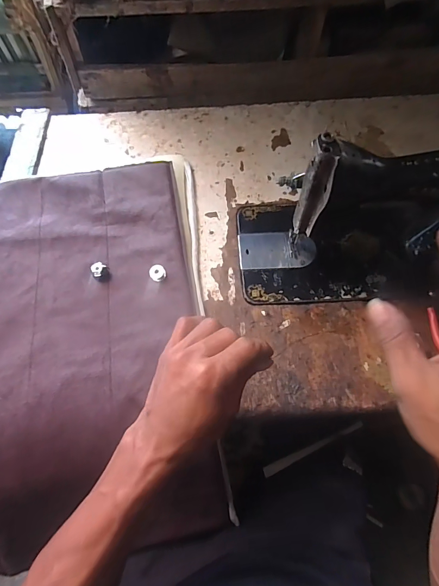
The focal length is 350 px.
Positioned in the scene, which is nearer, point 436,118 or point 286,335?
point 286,335

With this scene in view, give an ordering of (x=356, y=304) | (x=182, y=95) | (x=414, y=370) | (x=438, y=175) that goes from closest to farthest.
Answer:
(x=414, y=370) → (x=438, y=175) → (x=356, y=304) → (x=182, y=95)

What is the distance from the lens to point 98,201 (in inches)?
21.93

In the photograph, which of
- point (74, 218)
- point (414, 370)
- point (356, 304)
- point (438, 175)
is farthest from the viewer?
point (74, 218)

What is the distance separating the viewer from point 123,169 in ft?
1.901

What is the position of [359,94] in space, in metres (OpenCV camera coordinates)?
(0.307, -0.432, 0.754)

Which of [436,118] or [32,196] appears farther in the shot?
[436,118]

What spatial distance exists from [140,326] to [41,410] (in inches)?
6.04

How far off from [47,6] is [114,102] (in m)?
0.185

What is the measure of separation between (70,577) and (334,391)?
0.328 meters

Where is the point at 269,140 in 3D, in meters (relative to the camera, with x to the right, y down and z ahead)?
(0.091, -0.278, 0.630)

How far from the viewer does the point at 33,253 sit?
517 mm

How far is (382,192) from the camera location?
0.393 metres

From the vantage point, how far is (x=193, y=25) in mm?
657

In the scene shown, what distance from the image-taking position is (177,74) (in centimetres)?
69.4

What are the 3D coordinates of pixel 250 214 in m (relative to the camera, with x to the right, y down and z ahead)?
(0.050, -0.126, 0.558)

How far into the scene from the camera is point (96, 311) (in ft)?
1.573

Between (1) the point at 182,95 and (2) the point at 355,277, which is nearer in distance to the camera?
(2) the point at 355,277

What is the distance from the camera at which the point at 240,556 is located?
0.464m

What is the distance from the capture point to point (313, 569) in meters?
0.439

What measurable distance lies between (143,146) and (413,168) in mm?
454

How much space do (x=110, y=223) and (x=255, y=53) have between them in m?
0.477

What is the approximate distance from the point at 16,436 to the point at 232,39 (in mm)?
771
